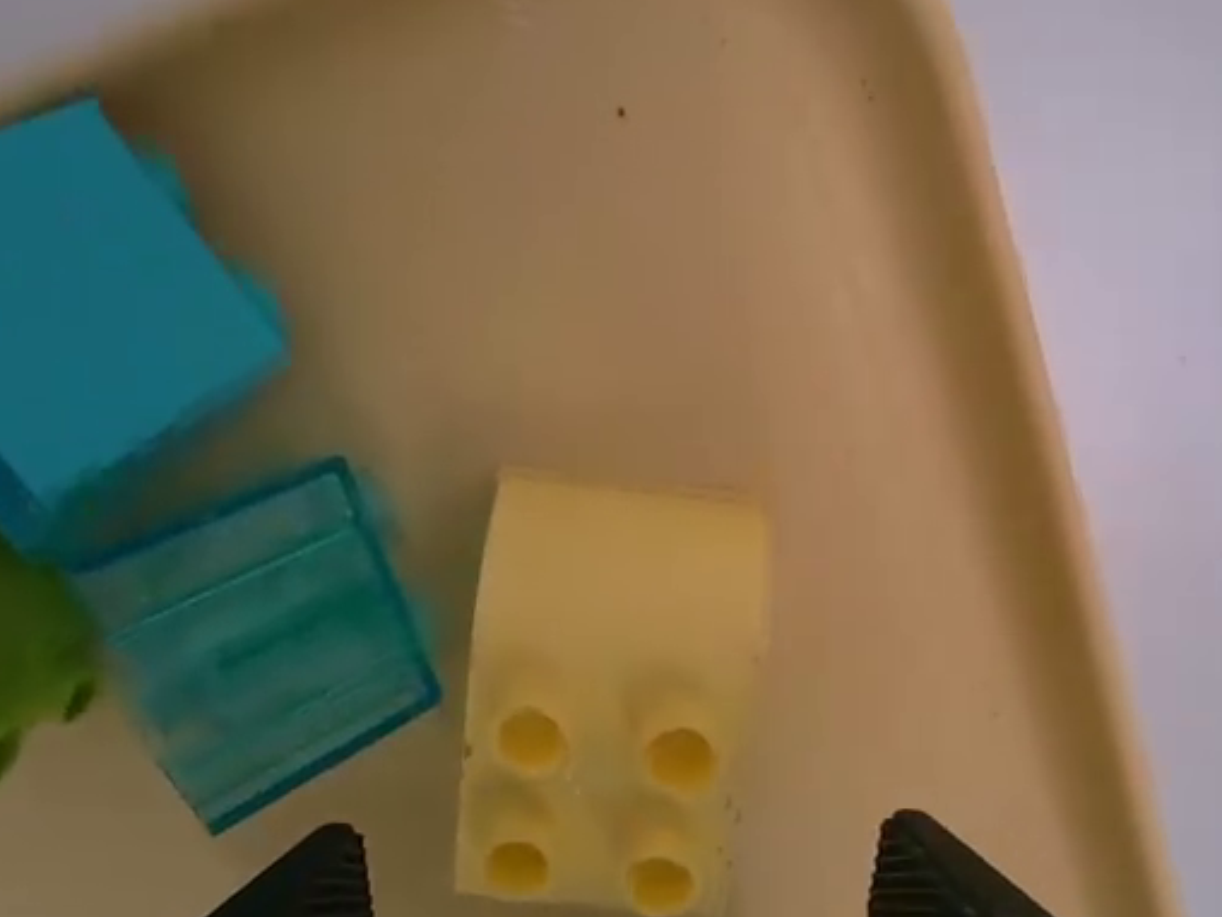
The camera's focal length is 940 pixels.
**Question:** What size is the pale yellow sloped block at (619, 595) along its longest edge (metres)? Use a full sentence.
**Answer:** The estimate for the length of the pale yellow sloped block at (619, 595) is 0.049 m.

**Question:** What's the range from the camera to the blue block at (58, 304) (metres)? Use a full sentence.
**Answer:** In camera coordinates, the blue block at (58, 304) has a depth of 0.089 m.

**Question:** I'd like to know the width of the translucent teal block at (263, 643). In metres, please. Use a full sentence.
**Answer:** The width of the translucent teal block at (263, 643) is 0.032 m.

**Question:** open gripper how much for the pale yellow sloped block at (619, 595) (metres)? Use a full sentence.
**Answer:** The span of the pale yellow sloped block at (619, 595) from edge to edge is 0.032 m.

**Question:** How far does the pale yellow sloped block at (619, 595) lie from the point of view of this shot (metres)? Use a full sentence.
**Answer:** The pale yellow sloped block at (619, 595) is at a depth of 0.104 m.

